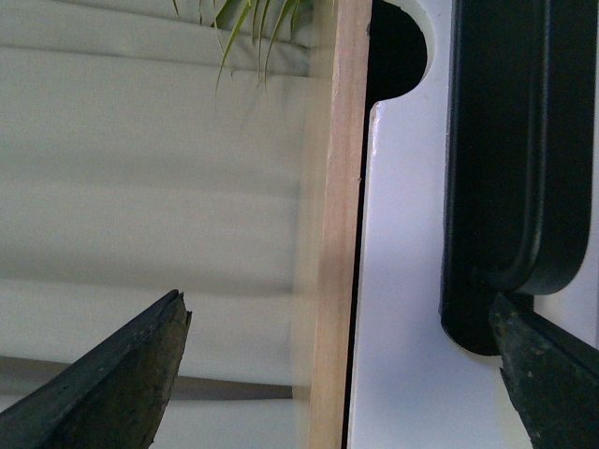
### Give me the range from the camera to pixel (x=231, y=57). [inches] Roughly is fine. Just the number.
15

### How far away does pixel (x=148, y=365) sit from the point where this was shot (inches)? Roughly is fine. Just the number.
3

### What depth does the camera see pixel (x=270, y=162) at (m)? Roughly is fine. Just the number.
0.40

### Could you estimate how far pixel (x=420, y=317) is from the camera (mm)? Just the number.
128

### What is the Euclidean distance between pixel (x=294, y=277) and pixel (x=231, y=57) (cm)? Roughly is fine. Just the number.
24

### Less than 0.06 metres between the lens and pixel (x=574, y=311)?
no

